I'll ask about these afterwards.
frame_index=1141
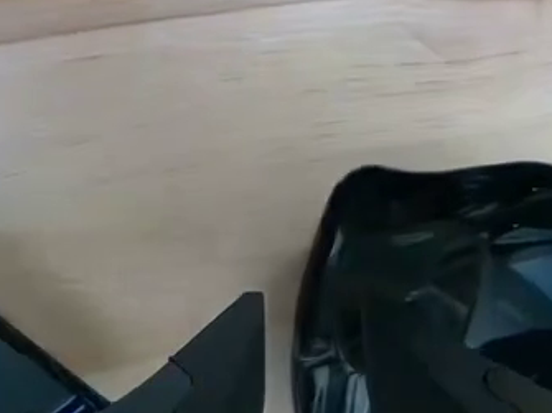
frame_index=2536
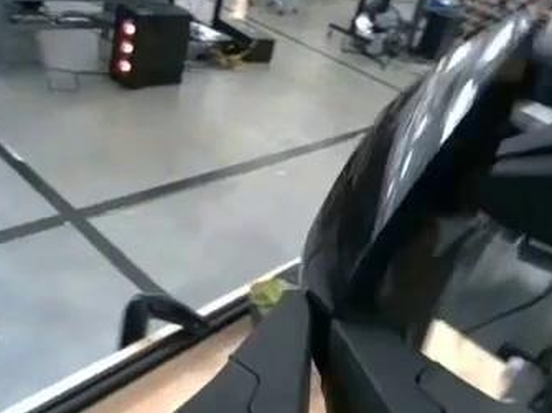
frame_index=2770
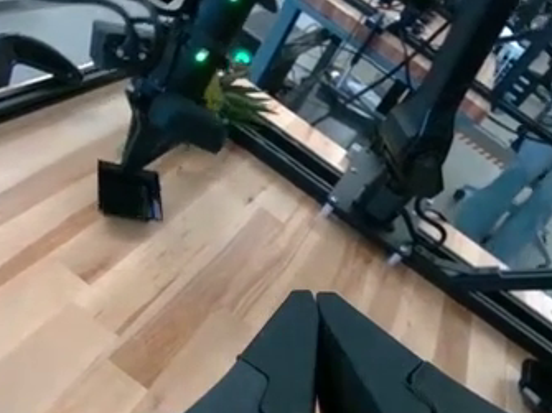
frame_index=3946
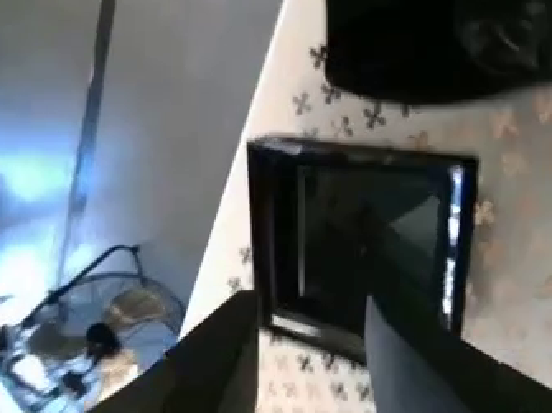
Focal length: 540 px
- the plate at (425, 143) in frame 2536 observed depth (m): 0.100
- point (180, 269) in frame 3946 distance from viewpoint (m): 1.851
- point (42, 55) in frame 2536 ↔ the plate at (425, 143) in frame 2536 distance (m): 4.055
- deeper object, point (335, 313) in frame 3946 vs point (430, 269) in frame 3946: point (335, 313) in frame 3946
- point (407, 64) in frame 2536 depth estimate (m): 5.687
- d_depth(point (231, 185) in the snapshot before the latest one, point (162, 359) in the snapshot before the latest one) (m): 0.223
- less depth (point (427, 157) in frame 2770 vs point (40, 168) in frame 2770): point (40, 168) in frame 2770
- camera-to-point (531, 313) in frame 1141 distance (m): 0.128
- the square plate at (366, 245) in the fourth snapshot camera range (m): 0.153
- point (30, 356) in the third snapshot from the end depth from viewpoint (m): 1.599
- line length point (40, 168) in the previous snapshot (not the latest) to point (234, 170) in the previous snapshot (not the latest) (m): 0.237
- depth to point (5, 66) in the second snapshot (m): 3.369
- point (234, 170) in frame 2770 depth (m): 0.665
